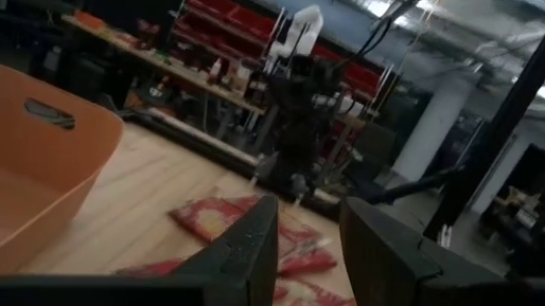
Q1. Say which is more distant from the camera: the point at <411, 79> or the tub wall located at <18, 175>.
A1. Between the point at <411, 79> and the tub wall located at <18, 175>, the object deeper in the scene is the point at <411, 79>.

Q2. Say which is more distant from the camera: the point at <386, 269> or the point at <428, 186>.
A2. Between the point at <386, 269> and the point at <428, 186>, the object deeper in the scene is the point at <428, 186>.

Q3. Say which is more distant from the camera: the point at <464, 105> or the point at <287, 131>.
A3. Between the point at <464, 105> and the point at <287, 131>, the object deeper in the scene is the point at <464, 105>.

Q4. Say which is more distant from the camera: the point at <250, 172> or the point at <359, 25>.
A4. Between the point at <250, 172> and the point at <359, 25>, the object deeper in the scene is the point at <359, 25>.

